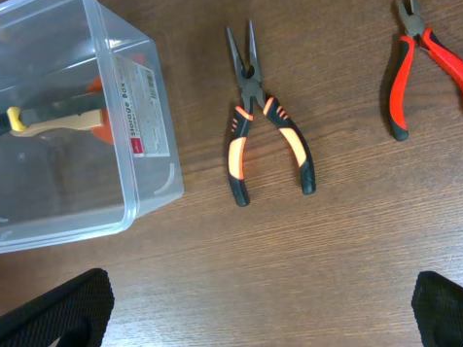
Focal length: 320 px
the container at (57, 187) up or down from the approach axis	down
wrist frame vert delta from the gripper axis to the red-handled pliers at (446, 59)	49 millimetres up
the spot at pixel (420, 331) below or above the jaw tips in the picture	below
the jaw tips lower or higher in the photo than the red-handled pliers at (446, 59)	lower
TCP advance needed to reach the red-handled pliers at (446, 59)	184 millimetres
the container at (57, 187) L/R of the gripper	left
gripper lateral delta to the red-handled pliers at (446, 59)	141 millimetres to the right
